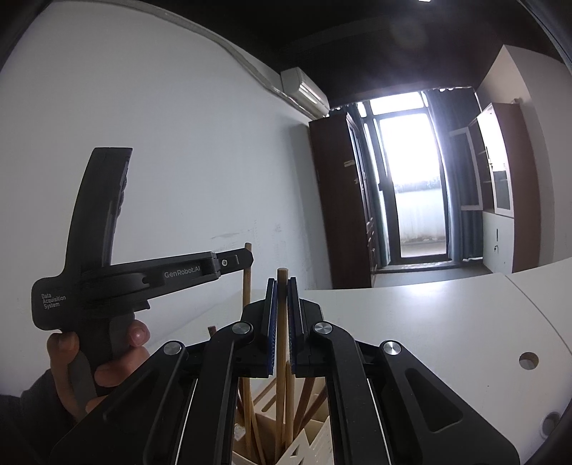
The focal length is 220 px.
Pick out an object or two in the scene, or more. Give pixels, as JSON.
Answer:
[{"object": "holder", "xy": [314, 440]}]

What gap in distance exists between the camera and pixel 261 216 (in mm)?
1311

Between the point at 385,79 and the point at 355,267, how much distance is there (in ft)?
7.572

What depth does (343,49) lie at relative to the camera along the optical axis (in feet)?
5.420

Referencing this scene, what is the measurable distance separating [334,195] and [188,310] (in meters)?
1.689

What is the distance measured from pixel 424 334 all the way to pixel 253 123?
55.91 inches

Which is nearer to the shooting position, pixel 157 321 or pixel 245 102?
pixel 157 321

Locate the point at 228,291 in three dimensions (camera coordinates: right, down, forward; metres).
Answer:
(-0.282, 0.284, 1.016)

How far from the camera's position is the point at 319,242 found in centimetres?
206.0

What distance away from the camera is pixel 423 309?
0.502 metres

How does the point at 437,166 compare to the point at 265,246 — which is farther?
the point at 437,166

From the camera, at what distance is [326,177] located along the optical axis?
6.819 ft

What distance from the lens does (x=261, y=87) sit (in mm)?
1400

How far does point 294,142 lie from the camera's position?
1778 mm

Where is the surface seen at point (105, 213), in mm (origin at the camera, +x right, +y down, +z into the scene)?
(-99, -11, 89)

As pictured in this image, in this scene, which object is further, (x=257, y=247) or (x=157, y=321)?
(x=257, y=247)

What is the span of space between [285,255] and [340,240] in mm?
838

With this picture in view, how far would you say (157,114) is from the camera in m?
0.711
